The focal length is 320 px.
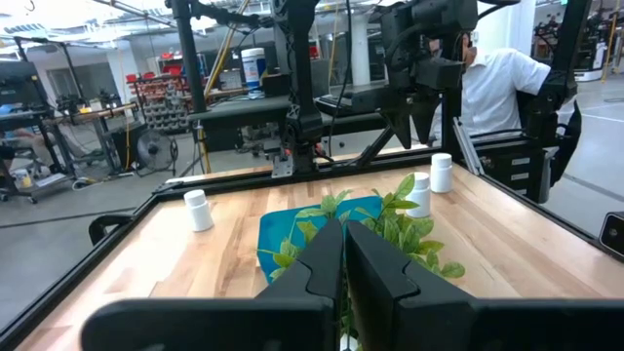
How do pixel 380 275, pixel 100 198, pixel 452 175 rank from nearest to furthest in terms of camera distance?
pixel 380 275, pixel 452 175, pixel 100 198

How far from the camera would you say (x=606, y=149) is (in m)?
2.813

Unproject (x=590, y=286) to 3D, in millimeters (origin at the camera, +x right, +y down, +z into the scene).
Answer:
(319, 124, 361)

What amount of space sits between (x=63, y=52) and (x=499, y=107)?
15.145 ft

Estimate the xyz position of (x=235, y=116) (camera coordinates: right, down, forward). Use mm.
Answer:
(-290, -228, 1154)

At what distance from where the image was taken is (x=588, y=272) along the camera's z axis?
38.2 cm

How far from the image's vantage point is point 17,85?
311.7 centimetres

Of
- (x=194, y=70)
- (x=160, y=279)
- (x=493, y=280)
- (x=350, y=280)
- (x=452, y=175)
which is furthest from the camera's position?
(x=194, y=70)

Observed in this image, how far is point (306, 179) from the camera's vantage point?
787 millimetres

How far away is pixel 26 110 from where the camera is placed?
3.189 meters

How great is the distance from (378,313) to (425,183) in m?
0.510

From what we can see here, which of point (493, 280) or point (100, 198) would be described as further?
point (100, 198)

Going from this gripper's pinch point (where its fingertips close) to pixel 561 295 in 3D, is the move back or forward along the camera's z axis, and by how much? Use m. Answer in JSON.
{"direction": "forward", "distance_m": 0.241}

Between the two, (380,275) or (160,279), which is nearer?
(380,275)

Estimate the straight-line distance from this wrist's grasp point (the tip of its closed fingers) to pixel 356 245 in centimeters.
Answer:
2.4

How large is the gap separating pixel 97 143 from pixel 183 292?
161.14 inches

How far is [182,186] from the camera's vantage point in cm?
82.3

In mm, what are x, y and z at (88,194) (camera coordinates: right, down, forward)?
(-2310, 161, 3187)

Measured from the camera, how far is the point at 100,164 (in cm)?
371.1

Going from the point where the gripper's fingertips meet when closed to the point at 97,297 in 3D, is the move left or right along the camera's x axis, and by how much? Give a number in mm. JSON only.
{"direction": "left", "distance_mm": 332}

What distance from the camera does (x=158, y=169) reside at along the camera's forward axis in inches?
140.25

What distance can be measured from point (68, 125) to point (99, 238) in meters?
3.601

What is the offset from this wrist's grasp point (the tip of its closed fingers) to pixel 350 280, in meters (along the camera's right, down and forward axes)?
(0.000, 0.011, -0.017)

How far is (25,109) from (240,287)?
13.293 ft

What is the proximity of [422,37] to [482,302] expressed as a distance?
46.3 cm

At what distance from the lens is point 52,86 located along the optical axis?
359.5cm

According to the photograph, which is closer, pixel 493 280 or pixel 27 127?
pixel 493 280
